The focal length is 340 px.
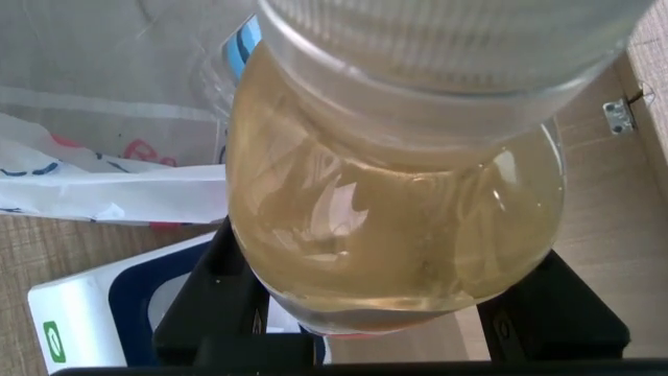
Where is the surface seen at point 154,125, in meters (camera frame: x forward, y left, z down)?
(0.226, 0.117, -0.039)

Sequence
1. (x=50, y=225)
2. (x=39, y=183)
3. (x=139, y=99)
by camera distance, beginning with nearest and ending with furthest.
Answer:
(x=39, y=183)
(x=50, y=225)
(x=139, y=99)

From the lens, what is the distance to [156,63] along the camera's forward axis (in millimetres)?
236

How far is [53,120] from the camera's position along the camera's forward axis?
0.621 ft

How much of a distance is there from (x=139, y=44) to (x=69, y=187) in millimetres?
139

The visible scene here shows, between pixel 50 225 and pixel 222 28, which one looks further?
pixel 222 28

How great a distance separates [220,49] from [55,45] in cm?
10.3

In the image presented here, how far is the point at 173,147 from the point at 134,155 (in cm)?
2.5

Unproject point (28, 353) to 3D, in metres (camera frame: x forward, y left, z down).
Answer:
(0.158, 0.141, 0.079)

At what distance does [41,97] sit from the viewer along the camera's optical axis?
0.615ft

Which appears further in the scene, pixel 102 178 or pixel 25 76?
pixel 25 76

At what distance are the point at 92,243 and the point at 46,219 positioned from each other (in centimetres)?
2.4

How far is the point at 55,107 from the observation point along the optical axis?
191 mm

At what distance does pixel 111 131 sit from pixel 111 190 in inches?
3.44

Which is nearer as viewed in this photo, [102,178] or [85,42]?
[102,178]

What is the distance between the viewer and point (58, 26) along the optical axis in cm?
19.9

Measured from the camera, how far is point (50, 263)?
0.560 ft

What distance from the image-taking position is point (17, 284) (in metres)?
0.161

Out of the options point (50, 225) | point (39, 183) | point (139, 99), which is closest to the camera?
point (39, 183)

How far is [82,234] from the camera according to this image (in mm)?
182

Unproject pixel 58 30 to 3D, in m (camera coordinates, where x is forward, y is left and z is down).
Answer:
(0.198, 0.160, -0.090)

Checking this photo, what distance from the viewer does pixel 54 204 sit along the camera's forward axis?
134 mm

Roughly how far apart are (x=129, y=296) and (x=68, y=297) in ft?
0.073
